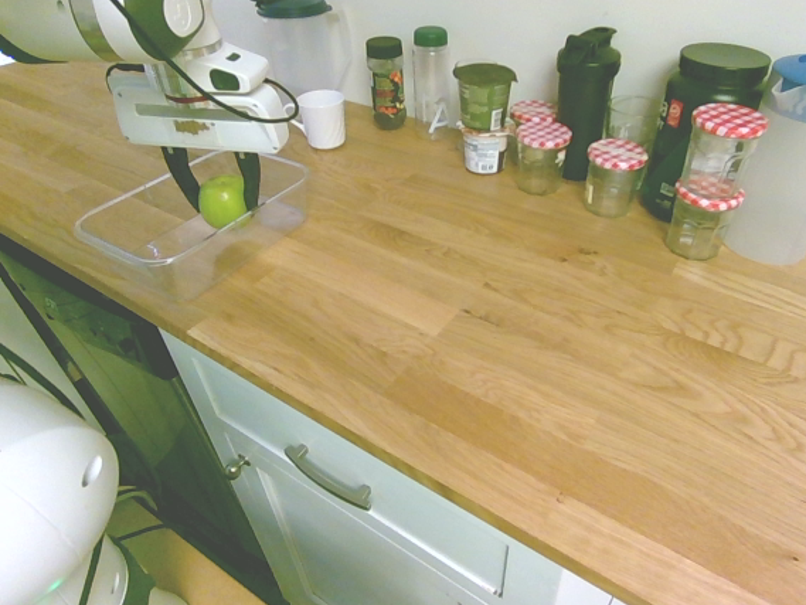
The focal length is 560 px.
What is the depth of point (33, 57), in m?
0.51
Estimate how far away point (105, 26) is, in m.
0.48
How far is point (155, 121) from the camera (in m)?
0.66
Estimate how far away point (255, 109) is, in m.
0.63
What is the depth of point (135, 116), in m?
0.66
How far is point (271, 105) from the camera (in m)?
0.64
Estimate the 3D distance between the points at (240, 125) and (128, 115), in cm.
13.8
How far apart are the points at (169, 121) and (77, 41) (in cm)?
16.9
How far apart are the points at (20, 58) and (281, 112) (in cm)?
24.6
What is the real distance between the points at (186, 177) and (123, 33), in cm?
25.2
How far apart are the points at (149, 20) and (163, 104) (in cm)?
18.3
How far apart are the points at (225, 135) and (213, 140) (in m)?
0.02
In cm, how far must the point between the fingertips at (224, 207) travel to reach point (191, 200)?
4.1
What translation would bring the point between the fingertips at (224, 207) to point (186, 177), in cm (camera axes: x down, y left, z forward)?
-3.4, 3.5, -3.5
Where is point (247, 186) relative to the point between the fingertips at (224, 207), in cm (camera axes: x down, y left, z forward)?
-2.2, -4.5, -3.8
